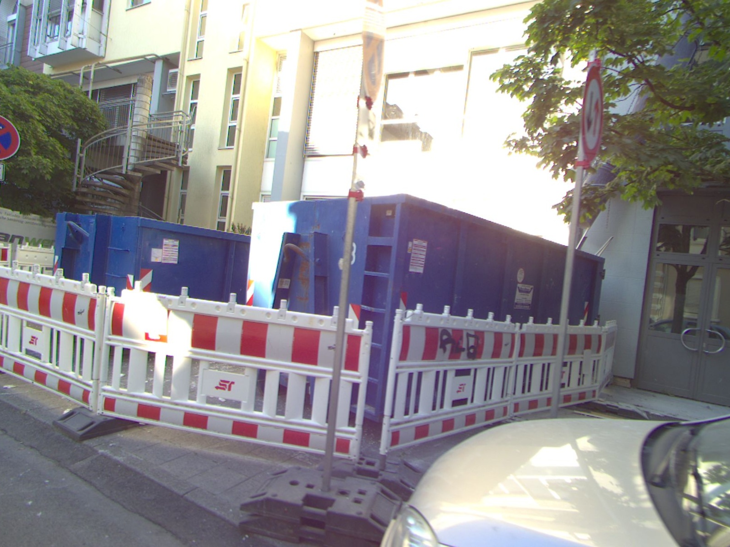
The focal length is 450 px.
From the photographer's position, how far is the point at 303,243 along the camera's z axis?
4730 mm

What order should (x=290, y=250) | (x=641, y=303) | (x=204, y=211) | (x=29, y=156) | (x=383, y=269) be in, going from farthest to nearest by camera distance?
(x=204, y=211) > (x=29, y=156) > (x=641, y=303) > (x=290, y=250) > (x=383, y=269)

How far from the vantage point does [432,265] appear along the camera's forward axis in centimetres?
424

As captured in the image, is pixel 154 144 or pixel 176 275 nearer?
pixel 176 275

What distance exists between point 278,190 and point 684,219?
9414 mm

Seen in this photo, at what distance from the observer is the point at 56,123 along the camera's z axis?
11486 mm

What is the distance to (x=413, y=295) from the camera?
4.06 meters

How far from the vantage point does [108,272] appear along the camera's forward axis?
5675 mm

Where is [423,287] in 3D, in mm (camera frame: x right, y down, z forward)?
(551, 125, 4190)

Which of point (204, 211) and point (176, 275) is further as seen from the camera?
point (204, 211)

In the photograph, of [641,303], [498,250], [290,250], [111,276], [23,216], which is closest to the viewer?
[290,250]

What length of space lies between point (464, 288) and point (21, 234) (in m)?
11.8

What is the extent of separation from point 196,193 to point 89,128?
3.12 m

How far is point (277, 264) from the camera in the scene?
5.07 meters

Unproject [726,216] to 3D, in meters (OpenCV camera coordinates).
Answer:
(6.13, -0.92, 7.51)

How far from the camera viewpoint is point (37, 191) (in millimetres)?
13393

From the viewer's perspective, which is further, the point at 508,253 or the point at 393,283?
the point at 508,253

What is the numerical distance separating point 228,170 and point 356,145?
12329mm

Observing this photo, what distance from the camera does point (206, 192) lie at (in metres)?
13.9

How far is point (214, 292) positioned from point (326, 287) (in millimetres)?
2529

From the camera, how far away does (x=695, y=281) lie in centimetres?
2024

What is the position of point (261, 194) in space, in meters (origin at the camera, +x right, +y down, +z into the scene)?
(-3.16, -2.33, 13.98)

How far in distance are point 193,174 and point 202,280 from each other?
366 inches
